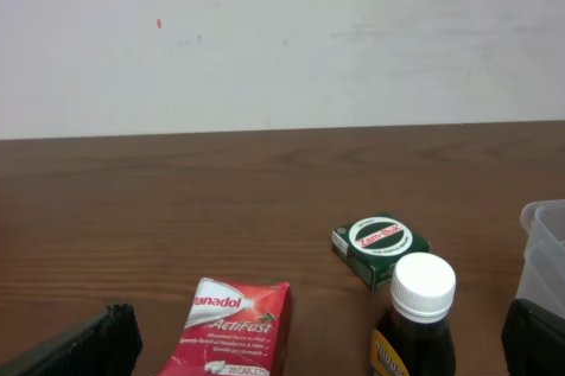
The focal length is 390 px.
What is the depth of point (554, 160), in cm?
50.7
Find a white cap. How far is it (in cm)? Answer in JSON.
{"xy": [423, 285], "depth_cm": 18.1}
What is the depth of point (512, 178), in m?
0.473
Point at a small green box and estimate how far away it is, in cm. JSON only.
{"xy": [375, 240], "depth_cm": 34.3}
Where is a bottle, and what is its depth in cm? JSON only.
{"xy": [412, 358], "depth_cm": 19.8}
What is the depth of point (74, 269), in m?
0.364
